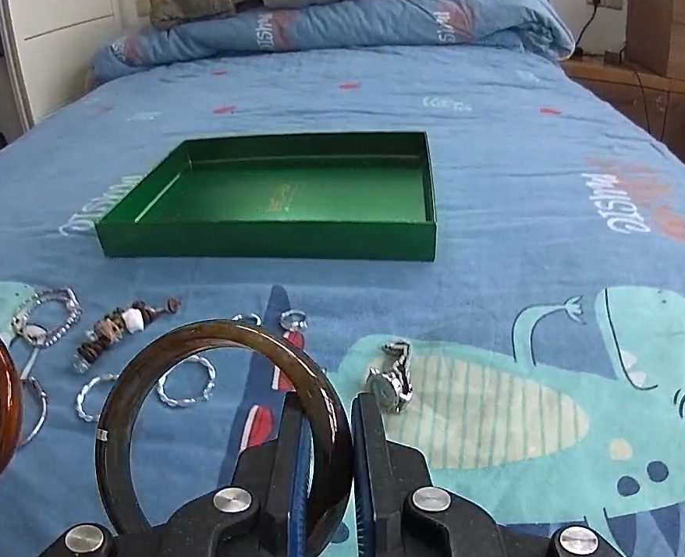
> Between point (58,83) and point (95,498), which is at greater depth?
Point (58,83)
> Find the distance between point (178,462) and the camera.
24.4 cm
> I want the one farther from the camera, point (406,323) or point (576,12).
Point (576,12)
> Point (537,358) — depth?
28.3 cm
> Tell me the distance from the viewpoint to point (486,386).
27.3 cm
